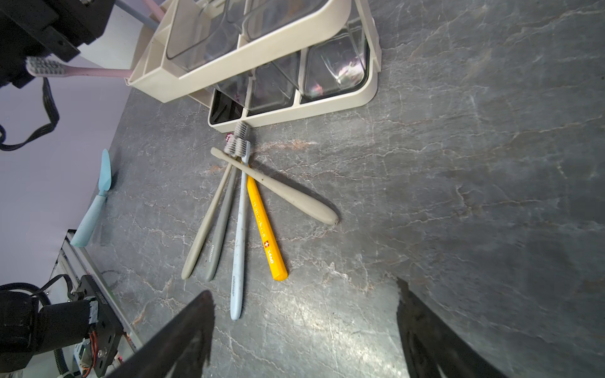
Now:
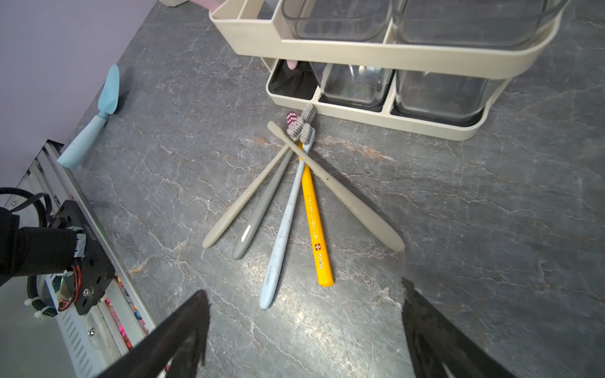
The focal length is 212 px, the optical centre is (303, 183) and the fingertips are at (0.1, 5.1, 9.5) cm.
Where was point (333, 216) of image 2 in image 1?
[278, 212]
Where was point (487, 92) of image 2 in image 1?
[364, 53]
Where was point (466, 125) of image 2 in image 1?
[359, 88]
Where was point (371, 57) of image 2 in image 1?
[238, 62]
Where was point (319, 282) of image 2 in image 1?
[274, 277]
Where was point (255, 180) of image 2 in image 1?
[212, 203]
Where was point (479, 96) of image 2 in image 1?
[358, 60]
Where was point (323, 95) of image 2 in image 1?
[249, 110]
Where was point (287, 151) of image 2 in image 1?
[231, 168]
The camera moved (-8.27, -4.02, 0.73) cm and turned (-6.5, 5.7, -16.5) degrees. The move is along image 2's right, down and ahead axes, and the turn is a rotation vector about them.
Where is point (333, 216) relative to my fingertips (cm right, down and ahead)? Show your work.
Match in image 1: (278, 212)
Lens distortion: small
Corrected for the turn = (278, 212) rotated by (6.5, -5.7, 16.5) degrees = (253, 177)
Parallax in x = 253 - 333 = -80 px
Pixels from centre = 253 - 303 = -50 px
Depth = (focal length * move right - pixels from centre * move ahead) / parallax = (212 * (-8.27) - (-50) * 0.73) / (-80) = (-1753.24 - (-36.5)) / (-80) = -1716.74 / (-80) = 21.5 cm
Right of the camera ≈ 3.0 cm
Down from the camera ≈ 3.1 cm
From the fingertips = (right, down, depth) - fingertips = (3.0, 3.1, 21.5) - (0.1, 5.1, 9.5) = (2.9, -2.0, 12.0) cm
Is that point where the fingertips would close? no
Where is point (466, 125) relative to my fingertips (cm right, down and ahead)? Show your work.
Match in image 1: (359, 88)
Lens distortion: small
Corrected for the turn = (359, 88) rotated by (6.5, -5.7, 16.5) degrees = (368, 79)
Parallax in x = 368 - 466 = -98 px
Pixels from centre = 368 - 303 = 65 px
Depth = (focal length * move right - pixels from centre * move ahead) / parallax = (212 * (-8.27) - 65 * 0.73) / (-98) = (-1753.24 - 47.45) / (-98) = -1800.69 / (-98) = 18.4 cm
Right of the camera ≈ 14.1 cm
Down from the camera ≈ -4.7 cm
From the fingertips = (right, down, depth) - fingertips = (14.1, -4.7, 18.4) - (0.1, 5.1, 9.5) = (14.0, -9.8, 8.9) cm
Is that point where the fingertips would close? no
